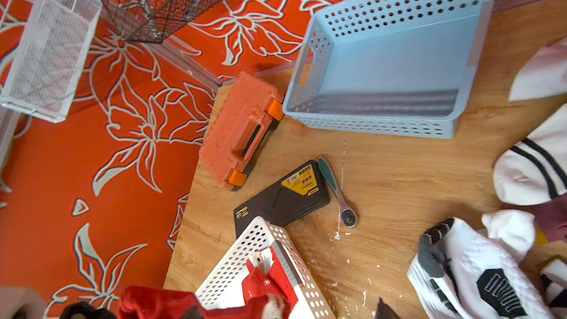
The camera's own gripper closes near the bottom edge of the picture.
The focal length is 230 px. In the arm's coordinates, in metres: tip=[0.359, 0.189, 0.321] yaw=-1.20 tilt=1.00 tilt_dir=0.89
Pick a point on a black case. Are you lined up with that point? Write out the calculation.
Black case: pixel (297, 195)
Where the gripper would land, going straight down: (421, 291)
Offset right in the image: about -0.195 m
Offset up in the image: about 0.160 m
Image right, in the arm's axes = (cos(yaw), sin(yaw)) = (cos(-1.20), sin(-1.20)) = (0.362, -0.932)
Image up, in the arm's axes = (-sin(yaw), cos(yaw)) = (0.932, 0.362)
Move = offset right * image right + offset up * image up = -0.195 * (0.362, -0.932) + 0.160 * (0.932, 0.362) = (0.079, 0.240) m
Target = tip + move = (0.359, 0.189) + (0.079, 0.240) = (0.438, 0.429) m
Distance to move = sqrt(0.079^2 + 0.240^2) = 0.253 m
Lined up (within 0.02 m)? 0.253 >= 0.02, so no
